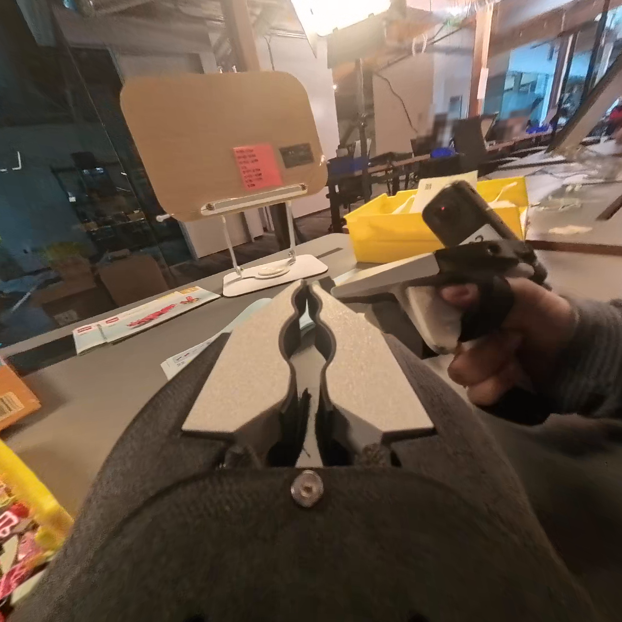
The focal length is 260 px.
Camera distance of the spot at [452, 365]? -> around 176 millimetres
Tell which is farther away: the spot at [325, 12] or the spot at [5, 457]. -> the spot at [325, 12]
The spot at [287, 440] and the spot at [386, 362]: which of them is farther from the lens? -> the spot at [287, 440]
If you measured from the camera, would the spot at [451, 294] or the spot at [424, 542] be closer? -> the spot at [424, 542]
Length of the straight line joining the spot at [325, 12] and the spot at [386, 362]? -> around 1023 millimetres
